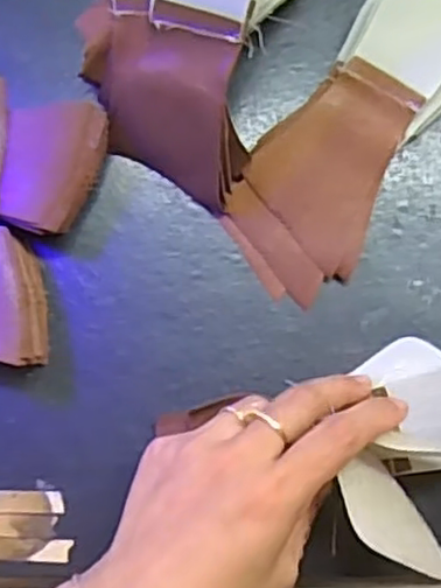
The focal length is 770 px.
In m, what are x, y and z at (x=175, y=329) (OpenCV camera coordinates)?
(-0.022, 0.018, 0.384)

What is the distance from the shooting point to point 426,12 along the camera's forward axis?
0.372 metres

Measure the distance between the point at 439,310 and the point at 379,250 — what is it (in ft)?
0.139

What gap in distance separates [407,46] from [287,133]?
72 mm

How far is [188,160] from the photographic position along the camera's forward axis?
37.3 centimetres

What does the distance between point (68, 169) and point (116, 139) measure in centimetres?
3.4

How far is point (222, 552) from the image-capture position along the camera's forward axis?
294 millimetres

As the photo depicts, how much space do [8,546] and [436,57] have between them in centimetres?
30.9

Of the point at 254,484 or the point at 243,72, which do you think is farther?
the point at 243,72

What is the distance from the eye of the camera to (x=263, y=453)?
1.027ft

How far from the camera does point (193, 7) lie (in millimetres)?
335

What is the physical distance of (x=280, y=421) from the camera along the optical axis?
32.3 cm

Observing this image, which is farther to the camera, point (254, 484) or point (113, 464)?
point (113, 464)

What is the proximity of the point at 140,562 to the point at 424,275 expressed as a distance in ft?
0.639

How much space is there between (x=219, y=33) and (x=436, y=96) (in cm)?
11.5

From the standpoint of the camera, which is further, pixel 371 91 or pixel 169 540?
pixel 371 91

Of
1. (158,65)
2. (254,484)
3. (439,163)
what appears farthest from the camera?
(439,163)

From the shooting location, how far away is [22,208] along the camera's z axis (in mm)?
358

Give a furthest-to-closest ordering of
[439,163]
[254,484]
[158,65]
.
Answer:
1. [439,163]
2. [158,65]
3. [254,484]

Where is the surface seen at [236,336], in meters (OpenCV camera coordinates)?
(0.008, 0.021, 0.383)

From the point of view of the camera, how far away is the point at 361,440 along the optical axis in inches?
12.18

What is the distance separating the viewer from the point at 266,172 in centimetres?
38.6

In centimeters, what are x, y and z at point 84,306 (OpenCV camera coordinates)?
(-6.7, 0.6, 38.1)
